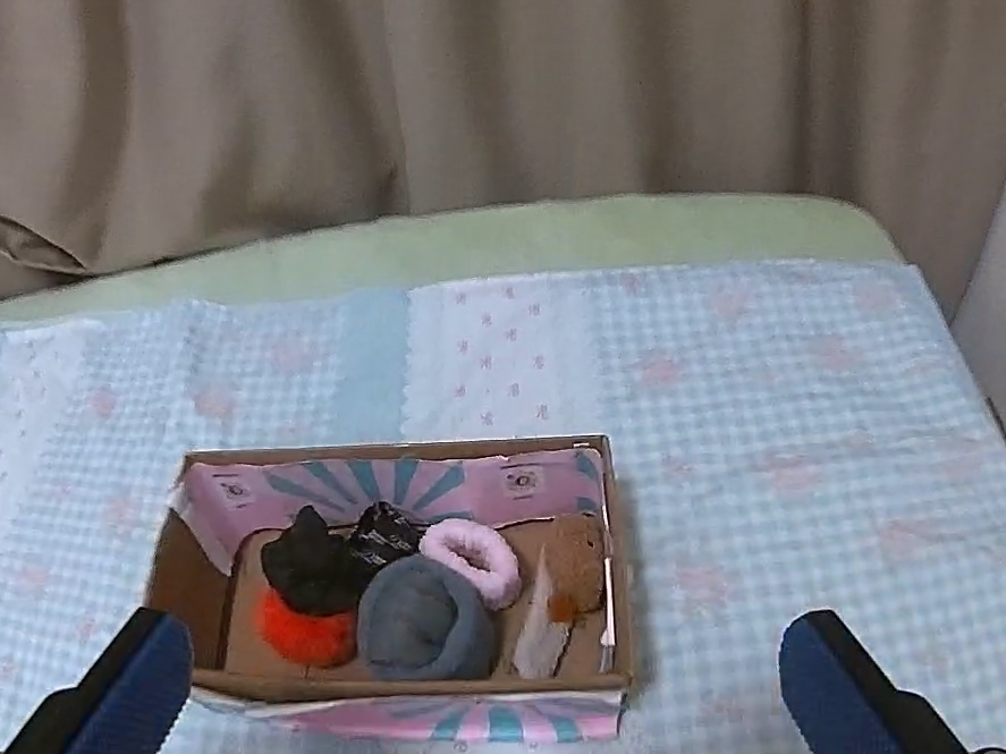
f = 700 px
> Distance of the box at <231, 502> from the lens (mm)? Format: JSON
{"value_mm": 525}
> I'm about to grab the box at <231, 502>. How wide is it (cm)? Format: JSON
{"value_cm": 20.5}
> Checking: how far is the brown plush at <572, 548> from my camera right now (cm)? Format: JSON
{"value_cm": 47.7}
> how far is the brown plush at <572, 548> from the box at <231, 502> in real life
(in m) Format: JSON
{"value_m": 0.267}
